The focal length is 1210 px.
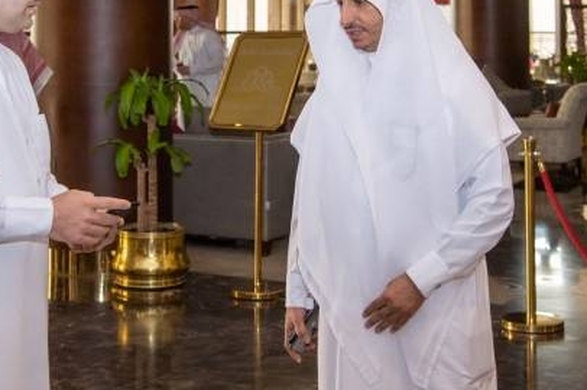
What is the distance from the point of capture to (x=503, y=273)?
7.64 metres

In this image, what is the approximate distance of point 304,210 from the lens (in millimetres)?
2905

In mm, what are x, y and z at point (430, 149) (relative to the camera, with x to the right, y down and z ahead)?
(312, -104, 2751)

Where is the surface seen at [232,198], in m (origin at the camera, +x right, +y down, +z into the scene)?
(-0.44, 0.03, 8.64)

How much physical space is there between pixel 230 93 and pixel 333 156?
480cm

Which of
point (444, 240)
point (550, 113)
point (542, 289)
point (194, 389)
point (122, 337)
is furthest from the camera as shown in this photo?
point (550, 113)

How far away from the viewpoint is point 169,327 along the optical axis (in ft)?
20.5

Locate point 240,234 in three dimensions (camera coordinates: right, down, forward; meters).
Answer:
(-0.38, 0.28, 8.66)

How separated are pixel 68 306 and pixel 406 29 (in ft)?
14.3

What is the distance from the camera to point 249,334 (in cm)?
610

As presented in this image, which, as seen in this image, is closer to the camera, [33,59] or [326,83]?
[326,83]

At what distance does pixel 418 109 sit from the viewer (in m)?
2.75

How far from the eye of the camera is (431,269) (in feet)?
8.89

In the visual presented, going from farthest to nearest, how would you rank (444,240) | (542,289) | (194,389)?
(542,289) > (194,389) > (444,240)

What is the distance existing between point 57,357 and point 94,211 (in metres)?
3.30

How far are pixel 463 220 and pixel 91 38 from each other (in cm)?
549

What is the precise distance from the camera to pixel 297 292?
2.98m

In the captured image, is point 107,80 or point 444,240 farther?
point 107,80

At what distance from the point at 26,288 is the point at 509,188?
3.65ft

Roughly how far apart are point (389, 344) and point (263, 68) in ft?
16.1

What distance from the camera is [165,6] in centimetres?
811

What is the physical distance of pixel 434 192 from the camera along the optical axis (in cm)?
278

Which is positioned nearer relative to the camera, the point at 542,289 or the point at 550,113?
the point at 542,289
